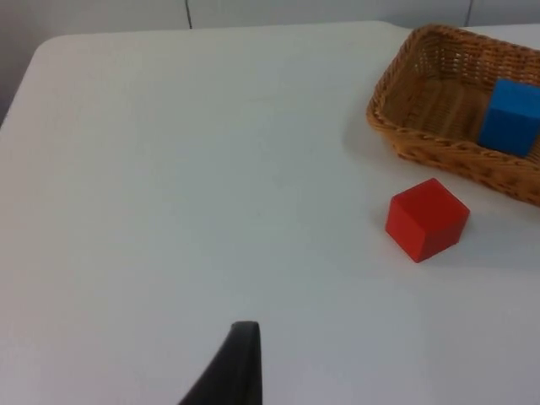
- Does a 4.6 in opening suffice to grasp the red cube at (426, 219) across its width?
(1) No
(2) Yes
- (2)
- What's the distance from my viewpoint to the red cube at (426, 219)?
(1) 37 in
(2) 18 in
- (2)
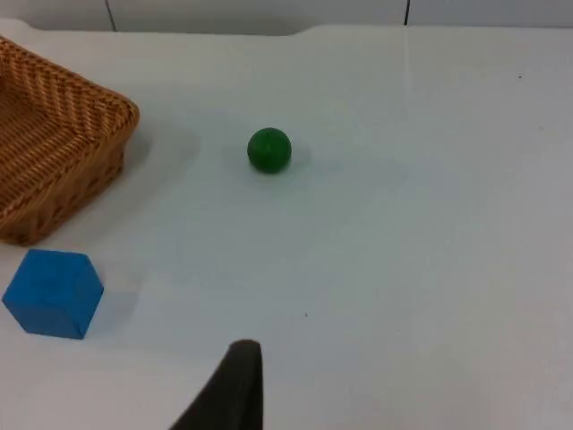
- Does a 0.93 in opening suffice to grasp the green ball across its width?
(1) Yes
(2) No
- (2)
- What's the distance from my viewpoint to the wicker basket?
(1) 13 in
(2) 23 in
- (2)
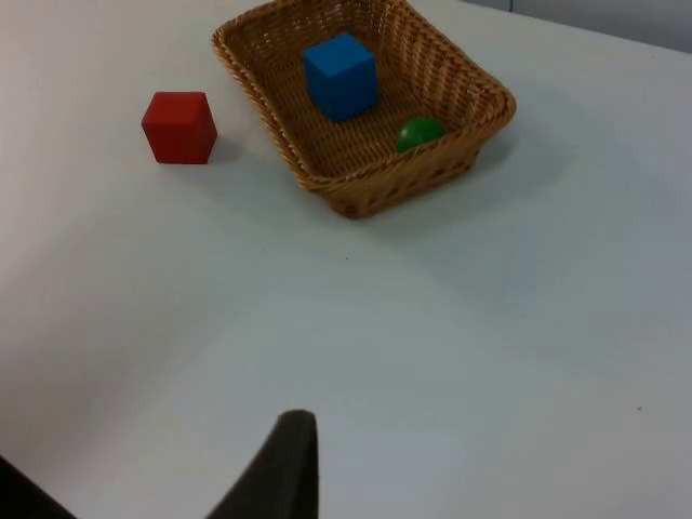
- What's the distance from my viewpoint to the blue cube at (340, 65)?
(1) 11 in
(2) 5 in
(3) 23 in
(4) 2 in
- (3)
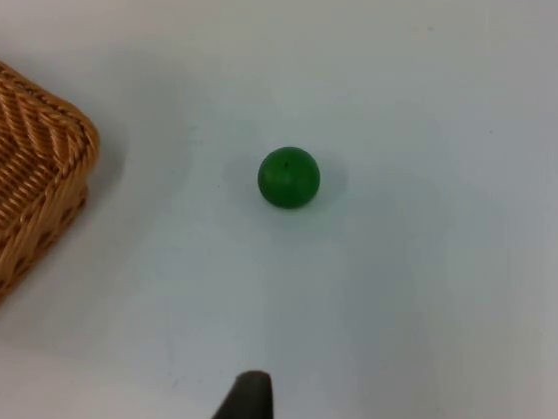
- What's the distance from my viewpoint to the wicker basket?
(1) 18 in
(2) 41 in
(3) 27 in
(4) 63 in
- (1)
